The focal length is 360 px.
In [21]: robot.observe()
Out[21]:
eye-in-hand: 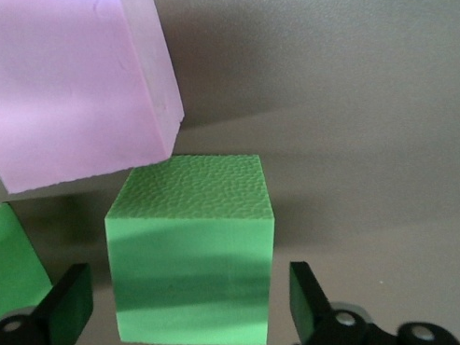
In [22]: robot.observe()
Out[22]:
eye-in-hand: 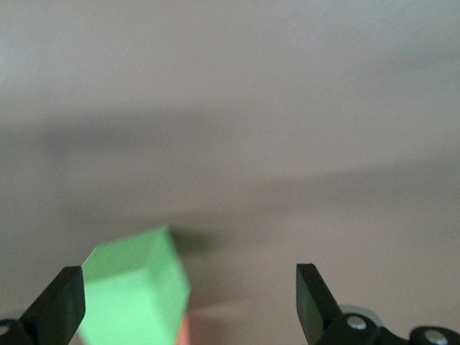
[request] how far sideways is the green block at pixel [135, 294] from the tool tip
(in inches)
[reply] Left: 1.4in.
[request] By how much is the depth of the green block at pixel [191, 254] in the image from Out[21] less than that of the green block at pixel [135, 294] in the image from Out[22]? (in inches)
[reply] 3.3in.
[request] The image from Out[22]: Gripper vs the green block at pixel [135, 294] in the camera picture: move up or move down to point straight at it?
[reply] Down.
